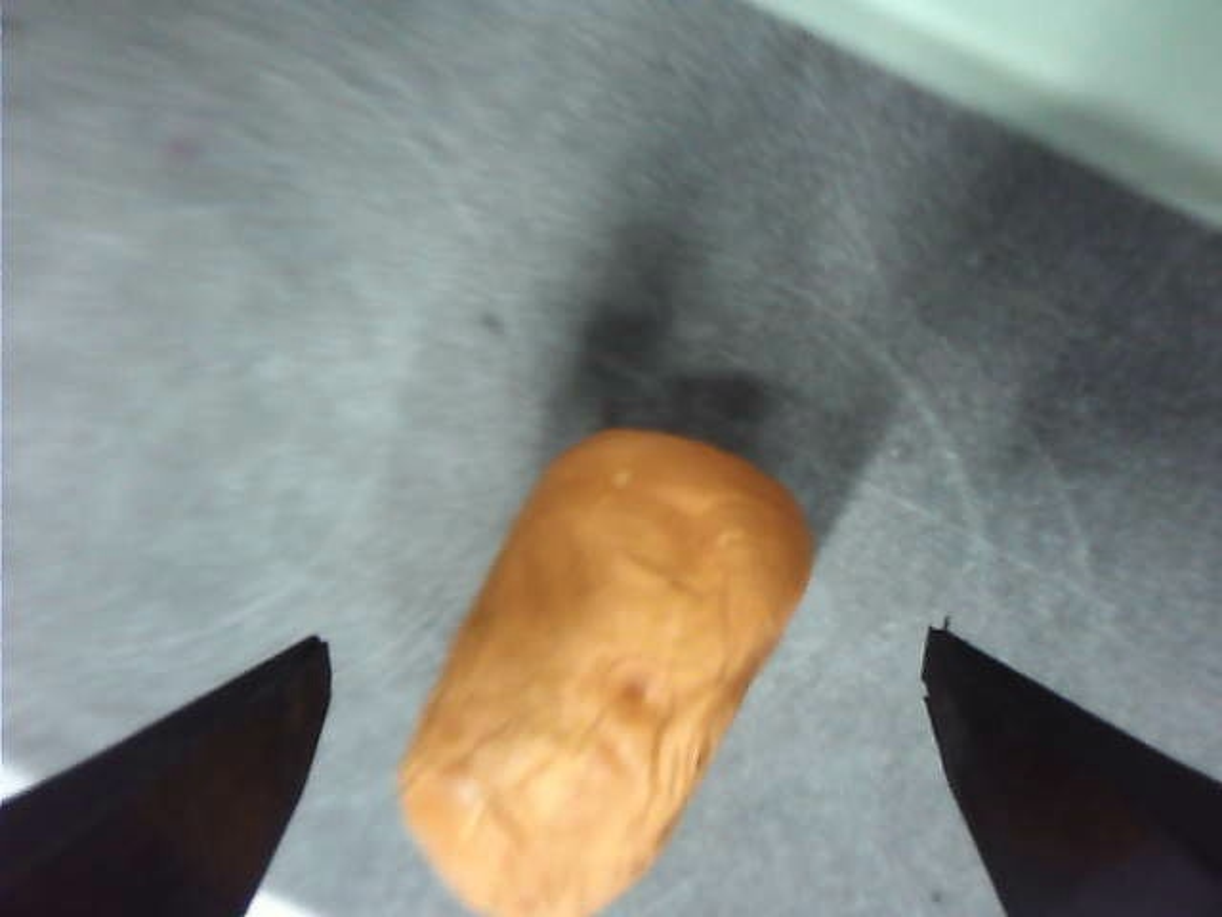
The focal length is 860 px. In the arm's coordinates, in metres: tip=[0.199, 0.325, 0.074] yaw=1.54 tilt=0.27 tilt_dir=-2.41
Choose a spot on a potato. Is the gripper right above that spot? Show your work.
Potato: pixel (608, 660)
Going straight down, the gripper lands at: (633, 662)
Gap right in the picture ≈ -0.004 m
Gap up in the picture ≈ 0.000 m
Picture right, in the arm's axes = (cos(yaw), sin(yaw)) = (cos(1.54), sin(1.54)) = (0.031, 1.000)
Picture up, in the arm's axes = (-sin(yaw), cos(yaw)) = (-1.000, 0.031)
Move = gap right × picture right + gap up × picture up = -0.004 × (0.031, 1.000) + 0.000 × (-1.000, 0.031) = (0.000, -0.004) m
Goal = tip + move = (0.199, 0.325) + (0.000, -0.004) = (0.199, 0.321) m
Length of the move = √(0.000² + (-0.004)²) = 0.004 m
Lined up (within 0.02 m)? 0.004 < 0.02, so yes
